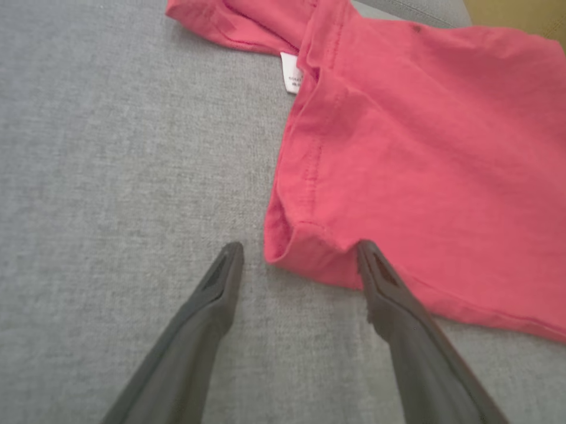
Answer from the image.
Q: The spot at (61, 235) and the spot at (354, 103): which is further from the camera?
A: the spot at (354, 103)
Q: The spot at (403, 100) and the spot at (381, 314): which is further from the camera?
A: the spot at (403, 100)
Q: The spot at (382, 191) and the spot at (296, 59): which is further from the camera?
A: the spot at (296, 59)
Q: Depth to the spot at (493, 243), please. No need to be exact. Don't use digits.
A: fourteen centimetres
